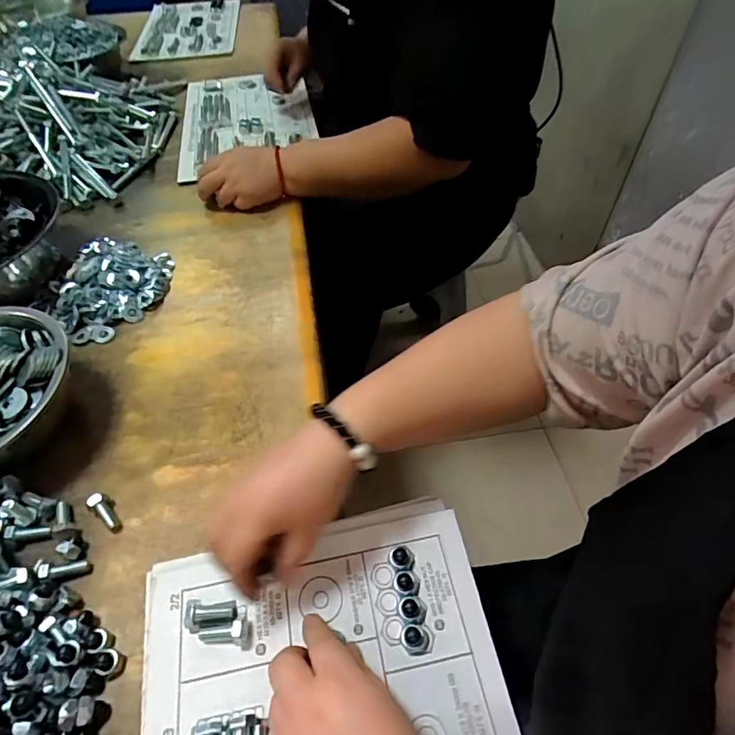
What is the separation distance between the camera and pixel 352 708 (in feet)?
0.820

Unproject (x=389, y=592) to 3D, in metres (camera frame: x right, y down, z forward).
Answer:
(0.015, 0.157, 0.342)

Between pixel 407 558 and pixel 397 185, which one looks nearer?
pixel 407 558

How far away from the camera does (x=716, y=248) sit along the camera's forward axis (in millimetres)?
208

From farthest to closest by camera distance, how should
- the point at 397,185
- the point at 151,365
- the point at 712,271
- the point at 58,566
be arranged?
the point at 397,185
the point at 151,365
the point at 58,566
the point at 712,271

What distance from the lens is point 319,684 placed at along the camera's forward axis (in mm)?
261

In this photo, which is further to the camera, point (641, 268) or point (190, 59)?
point (190, 59)

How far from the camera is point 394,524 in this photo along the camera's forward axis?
0.371m

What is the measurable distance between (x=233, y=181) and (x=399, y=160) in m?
0.223

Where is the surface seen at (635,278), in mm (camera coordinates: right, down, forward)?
(138, -46, 253)

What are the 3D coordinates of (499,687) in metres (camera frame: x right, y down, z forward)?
(0.082, 0.199, 0.304)

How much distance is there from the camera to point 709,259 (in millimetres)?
210

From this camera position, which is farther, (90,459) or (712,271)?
(90,459)

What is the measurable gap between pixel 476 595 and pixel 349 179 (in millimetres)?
538

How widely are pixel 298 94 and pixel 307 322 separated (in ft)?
1.893

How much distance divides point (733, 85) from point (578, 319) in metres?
1.063

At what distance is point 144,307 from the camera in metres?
0.558

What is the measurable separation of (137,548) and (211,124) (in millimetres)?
721

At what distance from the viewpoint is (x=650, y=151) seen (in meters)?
1.104

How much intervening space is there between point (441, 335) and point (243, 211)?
443 millimetres

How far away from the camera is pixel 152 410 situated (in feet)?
1.551

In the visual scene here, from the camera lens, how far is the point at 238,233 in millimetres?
644

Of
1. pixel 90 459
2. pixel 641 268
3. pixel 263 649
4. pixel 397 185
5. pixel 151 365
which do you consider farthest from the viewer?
pixel 397 185
